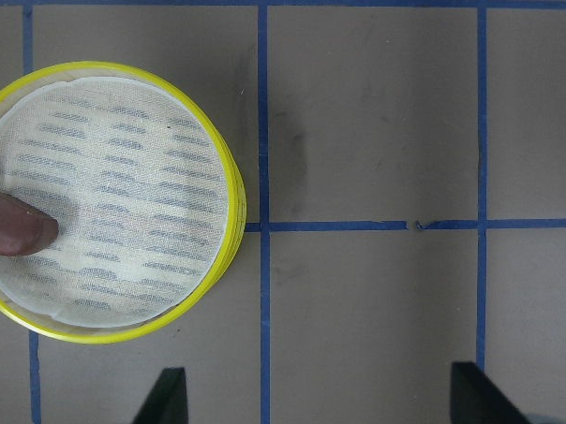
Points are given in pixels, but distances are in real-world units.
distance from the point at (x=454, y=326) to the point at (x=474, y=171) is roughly 171 mm
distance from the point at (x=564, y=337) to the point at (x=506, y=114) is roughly 258 mm
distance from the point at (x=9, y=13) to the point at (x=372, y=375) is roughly 541 mm
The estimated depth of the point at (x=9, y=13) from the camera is 444 mm.
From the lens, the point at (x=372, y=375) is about 474 mm away.
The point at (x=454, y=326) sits 476 mm from the camera.
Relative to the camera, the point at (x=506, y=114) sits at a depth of 469 mm.
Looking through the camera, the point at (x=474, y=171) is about 470 mm away.
